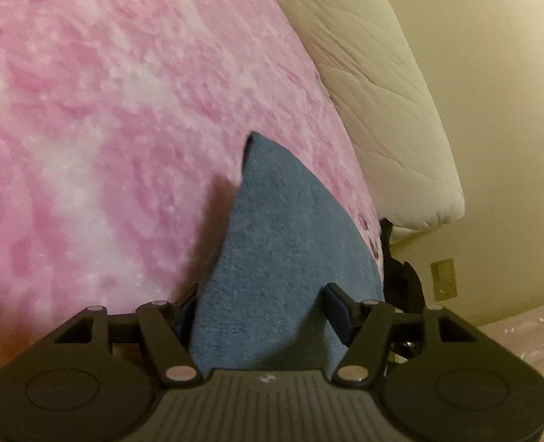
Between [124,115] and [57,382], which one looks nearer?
[57,382]

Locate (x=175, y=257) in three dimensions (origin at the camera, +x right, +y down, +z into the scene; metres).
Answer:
(-0.050, 0.019, 0.147)

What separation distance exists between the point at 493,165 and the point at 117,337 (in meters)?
1.02

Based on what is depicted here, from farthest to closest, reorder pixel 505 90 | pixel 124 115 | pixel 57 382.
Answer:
pixel 505 90
pixel 124 115
pixel 57 382

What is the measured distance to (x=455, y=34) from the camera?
1.977 ft

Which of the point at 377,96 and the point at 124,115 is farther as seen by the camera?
the point at 377,96

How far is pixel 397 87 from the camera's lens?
61.8 centimetres

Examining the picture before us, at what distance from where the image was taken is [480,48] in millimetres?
590

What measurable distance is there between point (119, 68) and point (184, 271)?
0.12m

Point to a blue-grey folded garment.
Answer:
[273,251]

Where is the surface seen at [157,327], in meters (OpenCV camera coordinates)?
(-0.035, 0.033, 0.081)

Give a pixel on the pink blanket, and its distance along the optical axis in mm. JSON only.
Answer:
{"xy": [96, 125], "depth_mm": 121}

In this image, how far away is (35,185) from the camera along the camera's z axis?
0.290 ft

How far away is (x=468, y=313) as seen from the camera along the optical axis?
922 mm

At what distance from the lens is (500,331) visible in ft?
2.46

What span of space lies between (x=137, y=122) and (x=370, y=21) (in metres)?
0.68

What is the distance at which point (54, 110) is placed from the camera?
10.0 cm

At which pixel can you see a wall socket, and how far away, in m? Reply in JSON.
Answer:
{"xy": [444, 279], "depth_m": 0.910}

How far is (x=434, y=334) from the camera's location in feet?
0.23

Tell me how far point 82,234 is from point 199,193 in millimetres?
84
